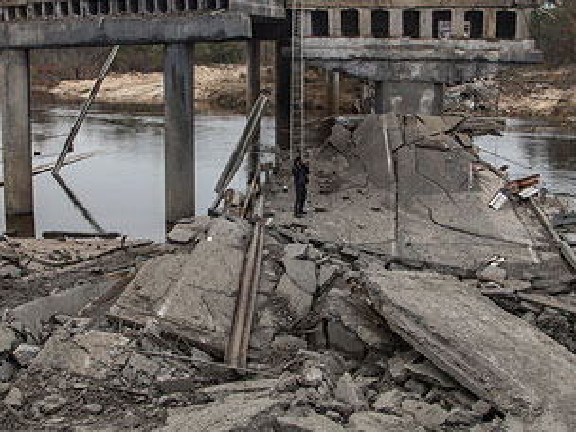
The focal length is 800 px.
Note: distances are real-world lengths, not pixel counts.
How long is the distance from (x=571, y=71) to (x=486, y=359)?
214 feet

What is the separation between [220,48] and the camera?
7646 cm

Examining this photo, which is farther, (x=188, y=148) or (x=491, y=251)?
(x=188, y=148)

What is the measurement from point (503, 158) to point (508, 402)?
3113 cm

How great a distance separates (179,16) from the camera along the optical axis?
19.2 m

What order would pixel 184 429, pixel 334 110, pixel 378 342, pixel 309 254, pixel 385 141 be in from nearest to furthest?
pixel 184 429 < pixel 378 342 < pixel 309 254 < pixel 385 141 < pixel 334 110

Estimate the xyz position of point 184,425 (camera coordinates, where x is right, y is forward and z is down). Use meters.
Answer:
(-0.94, 7.24, 1.89)

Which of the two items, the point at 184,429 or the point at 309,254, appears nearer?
the point at 184,429

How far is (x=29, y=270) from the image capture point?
13203mm

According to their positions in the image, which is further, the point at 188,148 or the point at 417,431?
the point at 188,148

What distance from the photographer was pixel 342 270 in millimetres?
11621

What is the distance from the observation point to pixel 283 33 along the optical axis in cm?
2420

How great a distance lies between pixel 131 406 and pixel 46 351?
1348 millimetres

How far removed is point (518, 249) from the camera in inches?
544

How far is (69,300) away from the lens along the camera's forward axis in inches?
447

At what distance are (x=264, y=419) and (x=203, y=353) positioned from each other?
2.69m

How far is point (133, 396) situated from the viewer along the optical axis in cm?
851

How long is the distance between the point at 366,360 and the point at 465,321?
126cm

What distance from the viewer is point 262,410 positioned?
711cm

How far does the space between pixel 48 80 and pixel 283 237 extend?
66.5m

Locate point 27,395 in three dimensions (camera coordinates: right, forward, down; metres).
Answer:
(-2.78, 8.46, 1.91)

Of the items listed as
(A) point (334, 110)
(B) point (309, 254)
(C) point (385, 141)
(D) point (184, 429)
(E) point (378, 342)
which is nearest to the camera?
(D) point (184, 429)

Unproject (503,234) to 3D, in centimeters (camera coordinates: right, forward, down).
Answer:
(389, 1466, 32)
